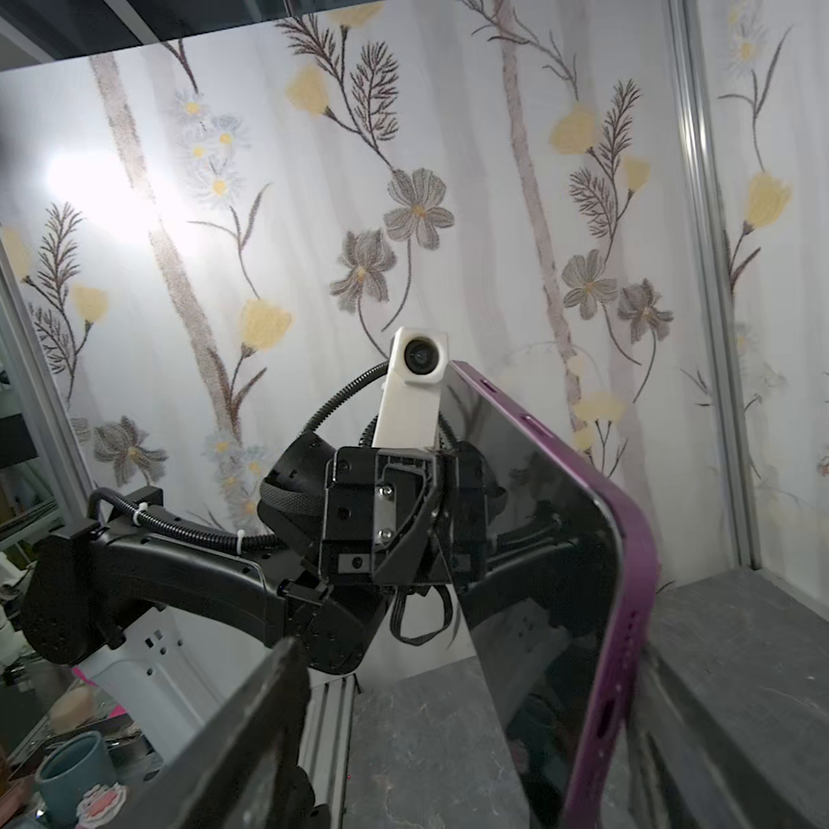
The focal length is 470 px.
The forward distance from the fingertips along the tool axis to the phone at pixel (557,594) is 1 cm.
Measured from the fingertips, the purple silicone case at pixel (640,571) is 4 cm away.
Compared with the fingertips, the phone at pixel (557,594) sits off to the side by 2 cm right.
